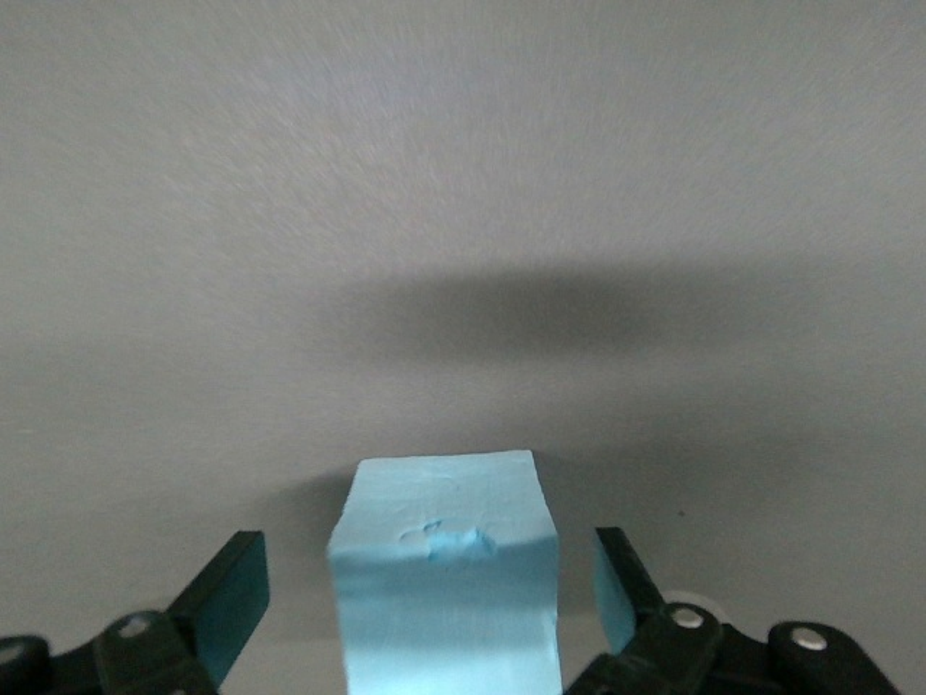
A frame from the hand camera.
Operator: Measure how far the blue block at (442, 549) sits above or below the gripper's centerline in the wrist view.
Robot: Move 1.5cm up.
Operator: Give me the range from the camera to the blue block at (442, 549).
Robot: Close to 14.1cm.
